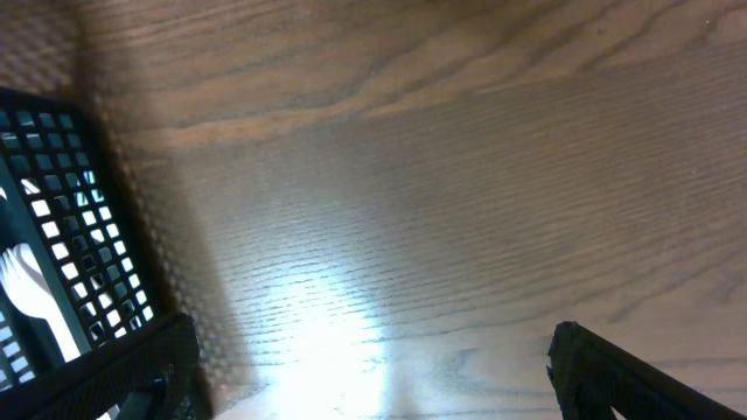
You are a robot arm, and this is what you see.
### how much further forward from fingertips to the black basket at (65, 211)
Use centimeters. Round it.
12 centimeters

### What left-right shift would put the TCP in line with the black basket? Use centimeters. Round it.
17 centimeters left

